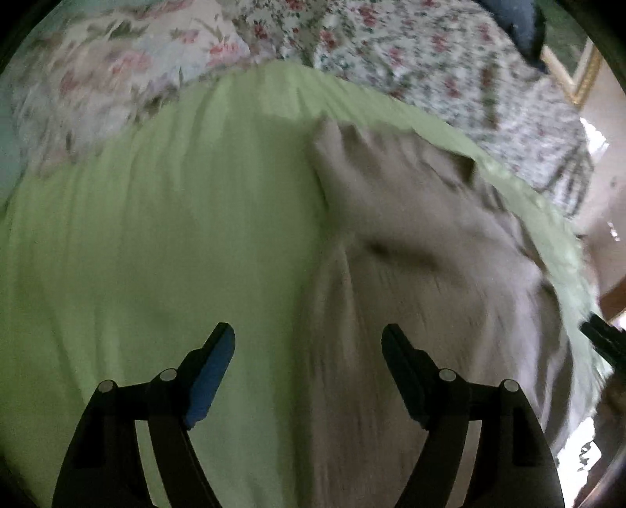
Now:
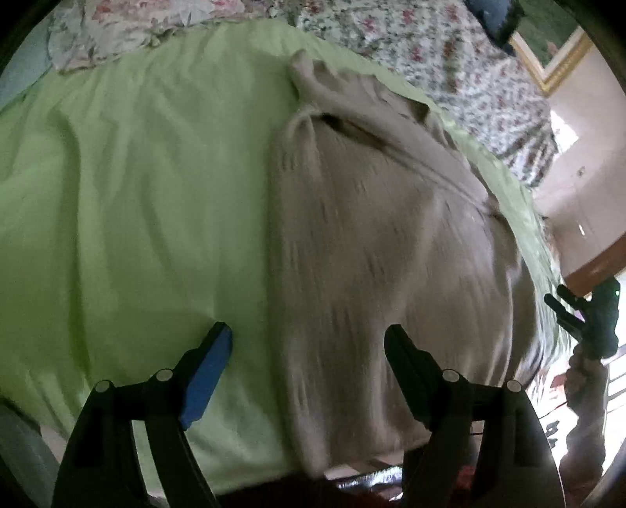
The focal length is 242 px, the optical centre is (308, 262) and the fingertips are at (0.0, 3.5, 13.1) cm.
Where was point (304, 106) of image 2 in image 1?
[336, 238]
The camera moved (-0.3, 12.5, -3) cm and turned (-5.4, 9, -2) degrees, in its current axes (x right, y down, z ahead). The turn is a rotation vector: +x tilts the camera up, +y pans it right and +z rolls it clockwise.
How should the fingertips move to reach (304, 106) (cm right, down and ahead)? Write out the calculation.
In image 1: (336, 238)
Lens distortion: too large to triangulate
Depth by eye ≈ 21.9 cm
Right of the camera ≈ -0.4 cm
Down from the camera ≈ -16.6 cm
Offset = (right, down, depth) − fingertips = (-0.4, -16.6, 21.9) − (0.0, 3.5, 13.1) = (-0.4, -20.1, 8.8) cm
If I closed now, would that point be between the fingertips? no
